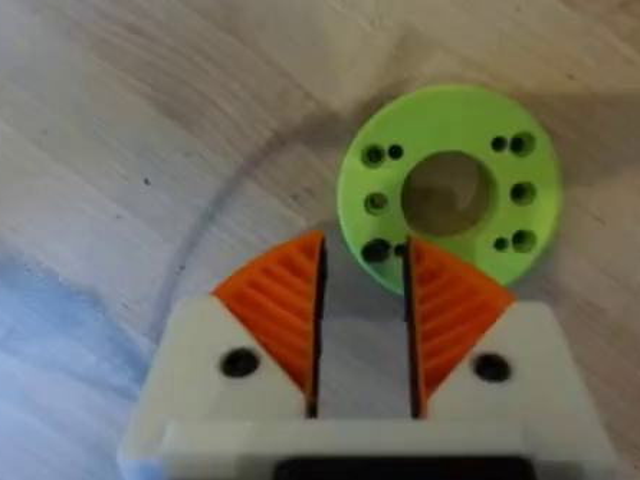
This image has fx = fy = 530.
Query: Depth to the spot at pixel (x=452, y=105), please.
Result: 7.9 inches
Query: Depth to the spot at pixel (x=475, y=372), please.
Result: 5.5 inches
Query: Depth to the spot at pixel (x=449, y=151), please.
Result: 8.0 inches
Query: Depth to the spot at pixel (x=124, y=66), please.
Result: 9.1 inches
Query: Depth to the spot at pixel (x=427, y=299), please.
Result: 6.7 inches
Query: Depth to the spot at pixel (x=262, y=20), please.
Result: 8.7 inches
